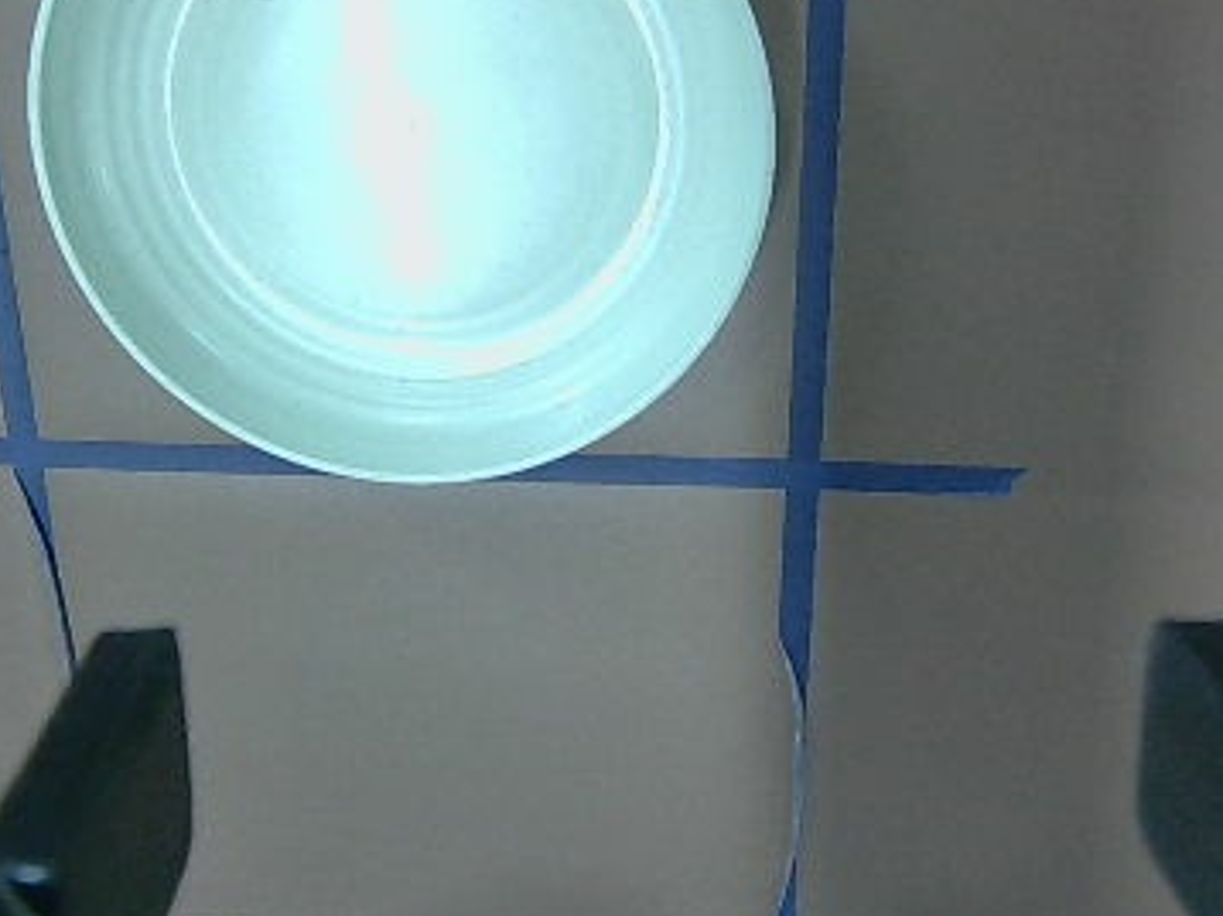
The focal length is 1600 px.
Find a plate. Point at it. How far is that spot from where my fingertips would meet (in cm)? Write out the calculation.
Where the fingertips would meet: pixel (660, 660), depth: about 15.9 cm
Plate: pixel (401, 80), depth: about 42.9 cm
Ahead = object depth - fingertip depth = 42.9 - 15.9 = 27.0 cm
Right of the fingertips: about -5.0 cm
Down from the fingertips: about -9.0 cm
Distance = sqrt(ahead^2 + right^2 + down^2) = sqrt(27.0^2 + (-5.0)^2 + (-9.0)^2) = 28.9 cm
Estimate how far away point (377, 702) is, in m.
0.514
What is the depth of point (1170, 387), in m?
0.448
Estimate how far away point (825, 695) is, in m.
0.497
